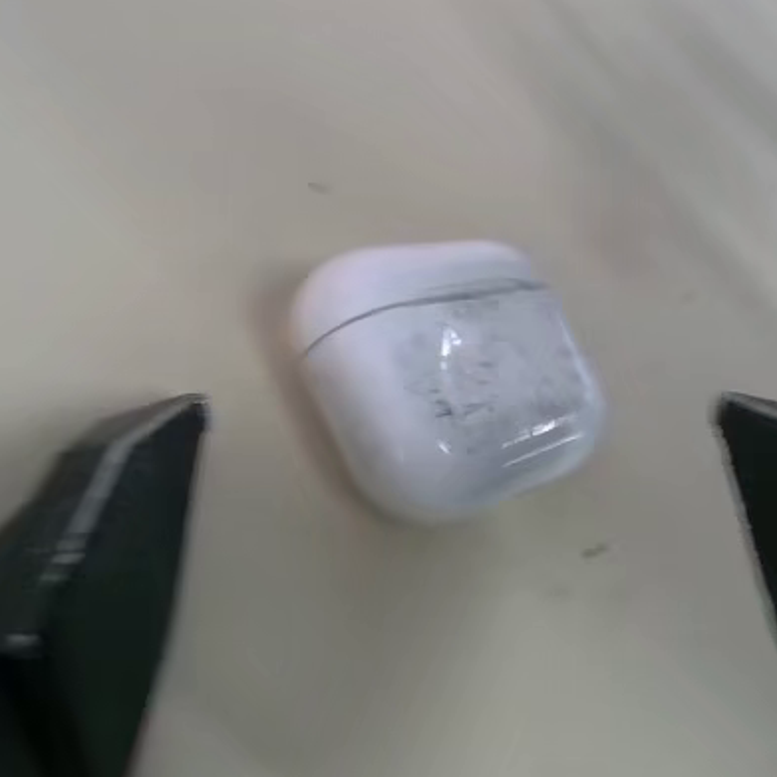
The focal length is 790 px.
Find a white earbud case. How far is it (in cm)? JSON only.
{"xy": [444, 378], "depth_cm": 11.4}
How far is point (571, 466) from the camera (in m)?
0.127
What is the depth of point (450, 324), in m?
0.119
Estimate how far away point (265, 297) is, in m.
0.123
